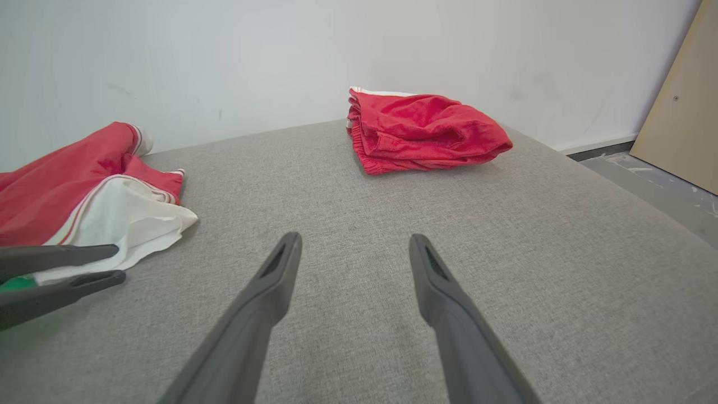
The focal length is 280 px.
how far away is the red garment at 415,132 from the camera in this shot 26.4 cm from the camera.
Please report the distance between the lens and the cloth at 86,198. I'd estimate 22.0 cm.
